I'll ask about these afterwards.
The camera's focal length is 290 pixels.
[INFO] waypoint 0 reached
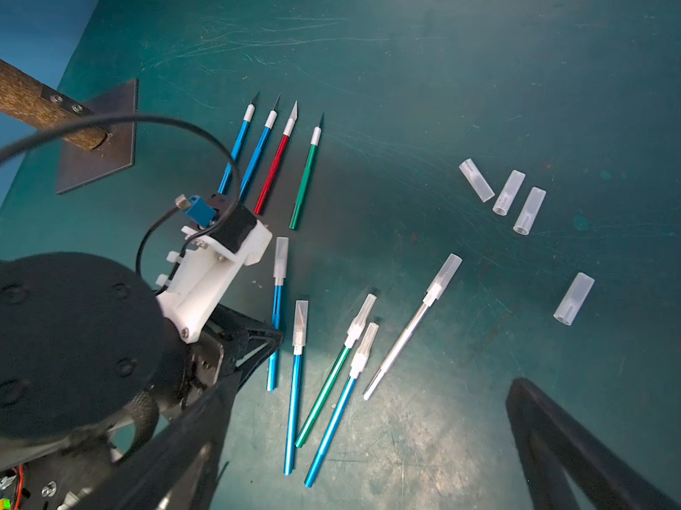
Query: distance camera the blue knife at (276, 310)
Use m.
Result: 0.304 m
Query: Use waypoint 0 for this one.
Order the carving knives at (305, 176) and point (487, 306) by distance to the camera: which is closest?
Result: Point (487, 306)
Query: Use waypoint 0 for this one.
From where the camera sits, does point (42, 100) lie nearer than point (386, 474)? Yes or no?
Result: No
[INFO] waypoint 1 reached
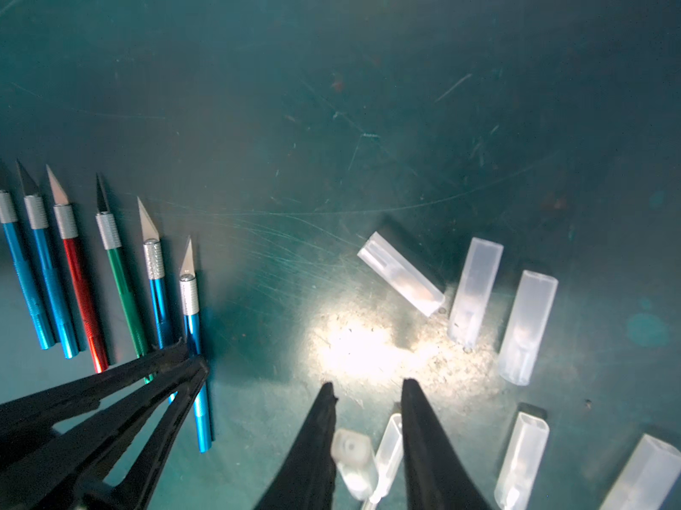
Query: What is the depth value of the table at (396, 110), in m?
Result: 0.110 m
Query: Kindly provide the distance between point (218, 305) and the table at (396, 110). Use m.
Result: 0.137 m
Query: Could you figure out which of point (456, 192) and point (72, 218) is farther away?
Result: Point (72, 218)
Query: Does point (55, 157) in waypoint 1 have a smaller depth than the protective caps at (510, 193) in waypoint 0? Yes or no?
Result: Yes
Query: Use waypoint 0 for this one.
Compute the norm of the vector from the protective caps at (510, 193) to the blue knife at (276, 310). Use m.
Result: 0.251 m
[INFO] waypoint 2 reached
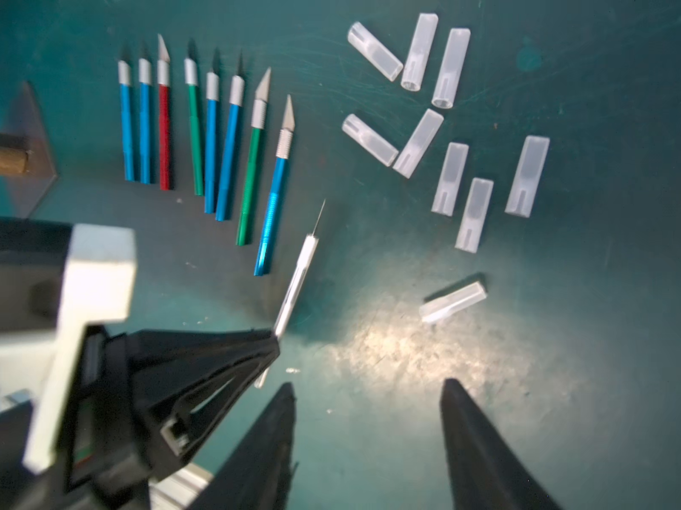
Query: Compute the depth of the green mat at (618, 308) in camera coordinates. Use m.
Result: 0.141 m
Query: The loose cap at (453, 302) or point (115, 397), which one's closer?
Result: Point (115, 397)
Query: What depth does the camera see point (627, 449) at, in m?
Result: 0.147 m
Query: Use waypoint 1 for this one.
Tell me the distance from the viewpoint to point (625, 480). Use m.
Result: 0.111 m
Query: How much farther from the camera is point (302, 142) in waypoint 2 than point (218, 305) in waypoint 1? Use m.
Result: 0.049 m
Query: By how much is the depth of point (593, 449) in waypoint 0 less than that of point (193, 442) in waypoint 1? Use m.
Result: 0.150 m
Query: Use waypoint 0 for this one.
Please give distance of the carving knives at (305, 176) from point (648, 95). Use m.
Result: 0.330 m
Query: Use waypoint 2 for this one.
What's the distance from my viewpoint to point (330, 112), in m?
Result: 0.207 m
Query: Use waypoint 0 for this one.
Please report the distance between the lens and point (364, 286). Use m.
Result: 0.282 m
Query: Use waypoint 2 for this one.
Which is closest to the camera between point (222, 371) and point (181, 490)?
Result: Point (222, 371)
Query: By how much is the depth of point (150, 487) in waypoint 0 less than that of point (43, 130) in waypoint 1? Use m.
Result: 0.120 m
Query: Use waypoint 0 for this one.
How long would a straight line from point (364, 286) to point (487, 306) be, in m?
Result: 0.113 m
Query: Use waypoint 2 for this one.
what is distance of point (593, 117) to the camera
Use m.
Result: 0.136 m
